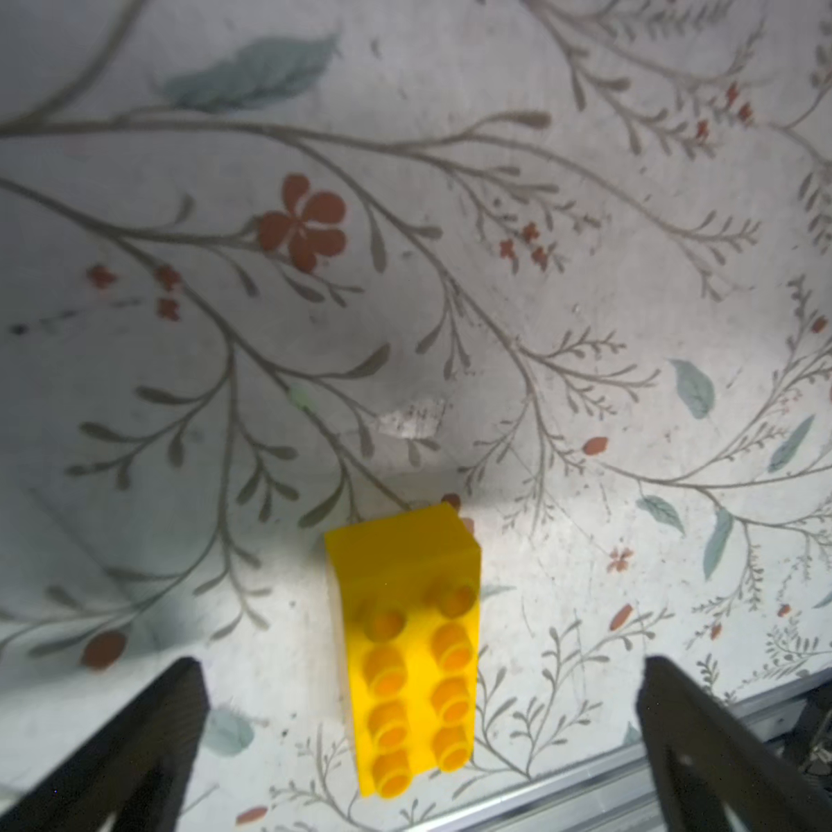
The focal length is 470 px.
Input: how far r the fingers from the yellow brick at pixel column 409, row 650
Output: 7 millimetres
